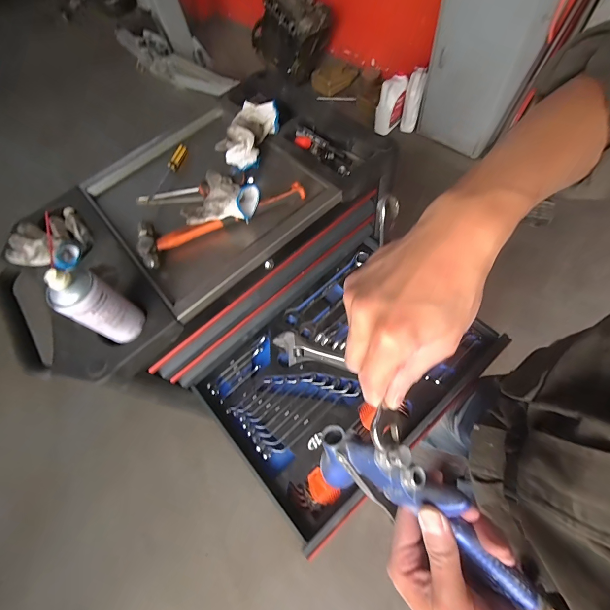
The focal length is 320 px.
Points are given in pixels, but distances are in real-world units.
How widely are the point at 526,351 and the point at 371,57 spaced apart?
210.5cm

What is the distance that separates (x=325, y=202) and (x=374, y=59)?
7.212ft

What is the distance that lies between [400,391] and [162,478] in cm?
151.9

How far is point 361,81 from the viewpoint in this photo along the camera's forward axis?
6.973ft

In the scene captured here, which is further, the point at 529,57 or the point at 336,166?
the point at 529,57

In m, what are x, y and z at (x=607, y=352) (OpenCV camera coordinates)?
(0.237, 0.037, 0.251)

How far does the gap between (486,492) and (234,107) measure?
882mm

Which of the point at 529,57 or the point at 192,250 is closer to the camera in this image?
the point at 192,250

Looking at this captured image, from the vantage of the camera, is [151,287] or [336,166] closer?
[151,287]

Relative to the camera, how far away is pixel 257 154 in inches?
25.79

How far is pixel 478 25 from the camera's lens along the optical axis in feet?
4.621

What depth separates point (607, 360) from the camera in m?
0.249

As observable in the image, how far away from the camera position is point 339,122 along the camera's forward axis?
2130 millimetres

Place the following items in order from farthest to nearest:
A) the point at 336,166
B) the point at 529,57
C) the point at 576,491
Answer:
the point at 529,57 > the point at 336,166 > the point at 576,491

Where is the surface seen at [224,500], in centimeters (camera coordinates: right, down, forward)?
(-32.6, 79.8, 130.3)

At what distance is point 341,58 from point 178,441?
2597 mm

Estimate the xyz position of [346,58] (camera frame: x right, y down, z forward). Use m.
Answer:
(0.285, -1.707, 2.218)

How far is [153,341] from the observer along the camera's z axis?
0.518m

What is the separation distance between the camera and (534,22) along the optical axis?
136.0 cm

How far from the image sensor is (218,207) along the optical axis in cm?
59.1

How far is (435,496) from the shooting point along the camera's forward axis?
21.9 cm

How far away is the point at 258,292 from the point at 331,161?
323 mm

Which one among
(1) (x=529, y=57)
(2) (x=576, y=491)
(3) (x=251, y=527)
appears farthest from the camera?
(1) (x=529, y=57)
